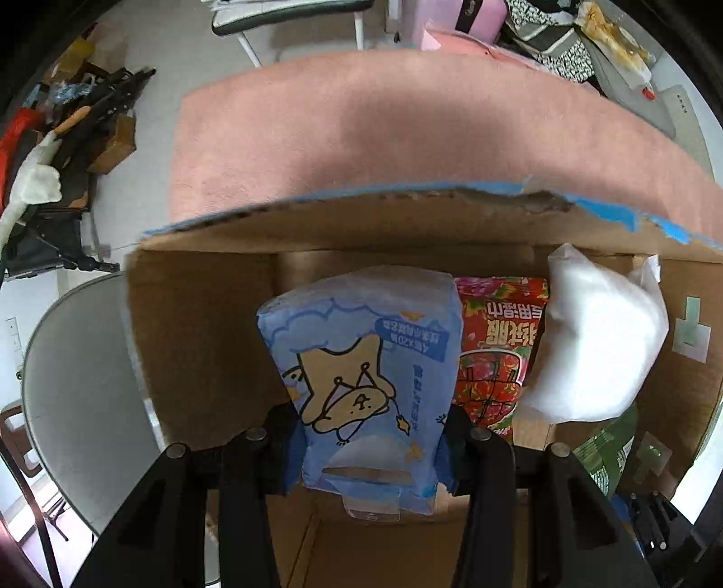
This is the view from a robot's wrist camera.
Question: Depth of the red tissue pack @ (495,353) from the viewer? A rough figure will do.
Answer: 5 inches

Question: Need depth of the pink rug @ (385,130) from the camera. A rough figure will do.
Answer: 6 inches

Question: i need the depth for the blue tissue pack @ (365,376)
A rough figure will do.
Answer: 3 inches

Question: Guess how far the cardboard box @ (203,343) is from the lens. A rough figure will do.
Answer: 4 inches

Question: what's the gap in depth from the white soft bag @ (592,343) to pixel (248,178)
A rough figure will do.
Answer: 2 inches

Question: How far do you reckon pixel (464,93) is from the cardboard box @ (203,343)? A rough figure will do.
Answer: 8 inches

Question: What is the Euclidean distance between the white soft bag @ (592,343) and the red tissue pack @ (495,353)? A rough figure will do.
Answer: 2 inches

